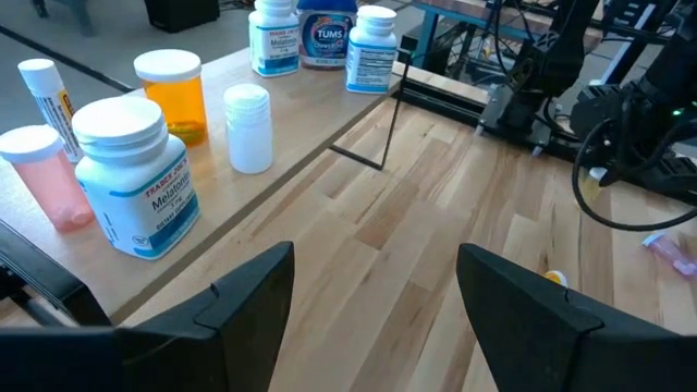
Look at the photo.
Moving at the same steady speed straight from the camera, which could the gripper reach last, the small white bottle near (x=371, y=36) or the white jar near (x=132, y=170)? The small white bottle
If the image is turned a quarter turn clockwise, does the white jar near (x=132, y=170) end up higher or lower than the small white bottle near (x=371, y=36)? Higher
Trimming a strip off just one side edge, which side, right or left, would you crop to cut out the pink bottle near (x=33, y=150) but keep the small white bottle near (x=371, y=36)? Left
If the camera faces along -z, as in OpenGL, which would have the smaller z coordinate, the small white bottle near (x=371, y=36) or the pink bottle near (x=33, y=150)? The small white bottle
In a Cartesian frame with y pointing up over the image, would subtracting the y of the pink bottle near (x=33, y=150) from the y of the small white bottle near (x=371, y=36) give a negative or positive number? Positive
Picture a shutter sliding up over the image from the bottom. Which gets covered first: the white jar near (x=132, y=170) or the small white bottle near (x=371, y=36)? The white jar
